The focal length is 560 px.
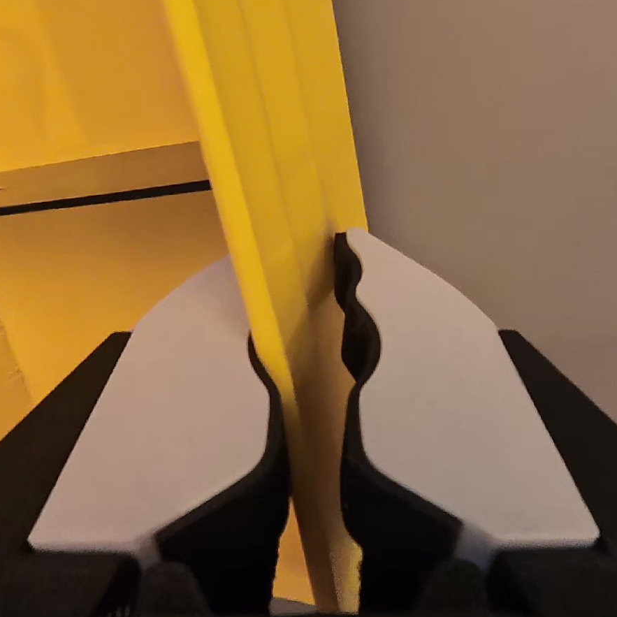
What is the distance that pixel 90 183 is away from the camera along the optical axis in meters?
0.16

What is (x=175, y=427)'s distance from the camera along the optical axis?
3.14 inches

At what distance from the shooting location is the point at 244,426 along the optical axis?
80 mm

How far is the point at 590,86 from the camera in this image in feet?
0.48

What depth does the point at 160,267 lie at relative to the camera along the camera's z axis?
0.647ft

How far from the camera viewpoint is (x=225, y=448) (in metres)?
0.08

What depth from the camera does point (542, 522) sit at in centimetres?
6.8

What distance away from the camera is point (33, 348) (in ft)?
0.79
